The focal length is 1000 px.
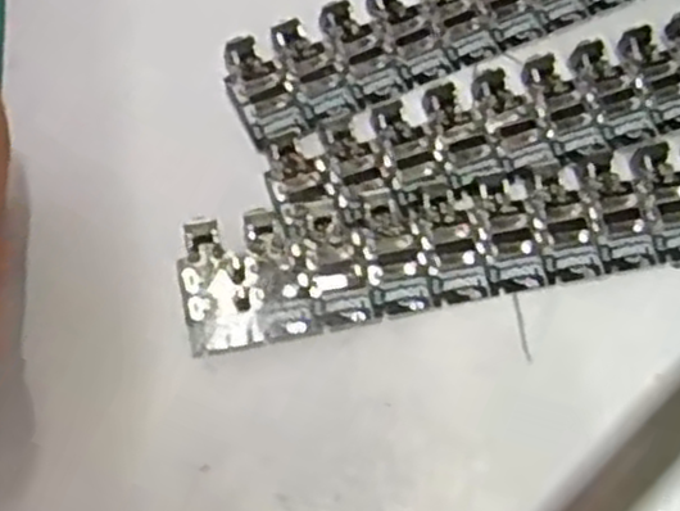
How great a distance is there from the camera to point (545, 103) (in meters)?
0.20

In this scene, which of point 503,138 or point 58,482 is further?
point 503,138

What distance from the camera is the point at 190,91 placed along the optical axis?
0.660ft

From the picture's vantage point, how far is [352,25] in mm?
206

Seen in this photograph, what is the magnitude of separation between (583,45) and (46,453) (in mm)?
130

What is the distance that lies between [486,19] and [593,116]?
0.03m

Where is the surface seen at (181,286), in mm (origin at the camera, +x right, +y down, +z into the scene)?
(-29, 6, 183)

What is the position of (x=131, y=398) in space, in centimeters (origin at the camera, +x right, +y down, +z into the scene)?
(-3.7, 2.5, 17.7)

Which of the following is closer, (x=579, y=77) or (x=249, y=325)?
(x=249, y=325)

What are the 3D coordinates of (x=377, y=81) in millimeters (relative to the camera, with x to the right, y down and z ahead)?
(8, -35, 203)

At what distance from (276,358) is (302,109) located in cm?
5.1

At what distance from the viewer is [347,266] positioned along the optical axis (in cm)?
18.5

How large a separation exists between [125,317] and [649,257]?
0.10m

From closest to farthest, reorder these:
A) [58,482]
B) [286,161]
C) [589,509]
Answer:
[589,509]
[58,482]
[286,161]

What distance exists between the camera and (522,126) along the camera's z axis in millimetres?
199

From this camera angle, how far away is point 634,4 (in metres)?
0.21

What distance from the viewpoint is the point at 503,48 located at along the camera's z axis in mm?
209

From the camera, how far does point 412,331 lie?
0.18m

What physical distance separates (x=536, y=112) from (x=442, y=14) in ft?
0.10

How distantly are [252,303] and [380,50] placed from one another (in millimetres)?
60

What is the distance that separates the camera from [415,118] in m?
0.20

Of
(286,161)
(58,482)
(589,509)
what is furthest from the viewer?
(286,161)

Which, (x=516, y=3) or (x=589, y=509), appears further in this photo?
(x=516, y=3)
